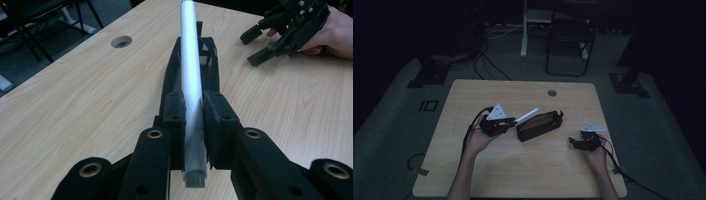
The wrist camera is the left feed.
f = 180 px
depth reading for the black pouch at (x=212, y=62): 26.0 cm
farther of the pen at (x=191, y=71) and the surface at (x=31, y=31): The surface at (x=31, y=31)
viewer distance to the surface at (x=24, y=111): 31.3 cm
